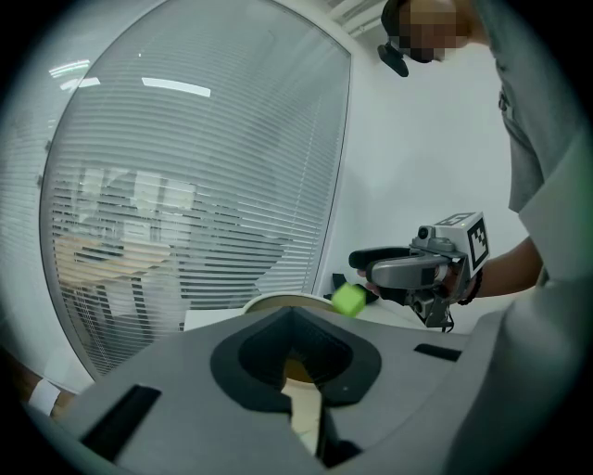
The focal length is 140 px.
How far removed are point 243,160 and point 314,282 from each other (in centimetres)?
63.2

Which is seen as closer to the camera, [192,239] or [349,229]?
[192,239]

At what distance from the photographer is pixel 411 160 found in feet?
1.70

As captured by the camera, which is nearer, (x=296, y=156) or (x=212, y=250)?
(x=212, y=250)

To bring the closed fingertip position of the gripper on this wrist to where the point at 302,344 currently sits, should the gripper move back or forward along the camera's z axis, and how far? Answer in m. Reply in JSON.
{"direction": "back", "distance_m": 0.030}

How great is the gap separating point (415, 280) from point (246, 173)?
0.49m

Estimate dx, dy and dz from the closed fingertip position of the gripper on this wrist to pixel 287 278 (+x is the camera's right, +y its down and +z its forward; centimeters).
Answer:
(-4.9, 12.4, 48.8)

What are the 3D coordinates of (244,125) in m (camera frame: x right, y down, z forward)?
(-0.175, -0.373, 0.373)

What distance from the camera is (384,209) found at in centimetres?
61.7

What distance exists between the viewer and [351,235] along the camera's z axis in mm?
705

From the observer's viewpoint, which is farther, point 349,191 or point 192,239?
point 349,191

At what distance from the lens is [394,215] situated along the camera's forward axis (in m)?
0.59

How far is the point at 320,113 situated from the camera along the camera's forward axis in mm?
533

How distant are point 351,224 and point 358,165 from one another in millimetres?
326

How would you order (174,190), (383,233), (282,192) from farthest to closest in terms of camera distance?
(383,233) > (282,192) > (174,190)

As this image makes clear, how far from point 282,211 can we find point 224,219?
0.693 feet

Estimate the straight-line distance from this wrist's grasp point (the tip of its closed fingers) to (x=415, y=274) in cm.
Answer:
11.0

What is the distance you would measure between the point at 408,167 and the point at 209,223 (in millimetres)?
871

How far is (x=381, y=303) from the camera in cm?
63.6

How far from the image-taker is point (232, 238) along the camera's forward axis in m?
0.43

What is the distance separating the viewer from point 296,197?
55.3 centimetres

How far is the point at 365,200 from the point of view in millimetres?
662

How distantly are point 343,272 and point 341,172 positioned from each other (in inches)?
21.18

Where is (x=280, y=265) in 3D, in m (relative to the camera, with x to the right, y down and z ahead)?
(-0.069, 0.113, 0.564)

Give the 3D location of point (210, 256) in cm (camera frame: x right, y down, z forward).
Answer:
(-27.1, 5.7, 39.7)

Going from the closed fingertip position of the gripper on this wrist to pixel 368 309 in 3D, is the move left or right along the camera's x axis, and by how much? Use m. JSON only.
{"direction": "right", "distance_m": 0.330}

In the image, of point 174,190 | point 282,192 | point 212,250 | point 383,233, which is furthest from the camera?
point 383,233
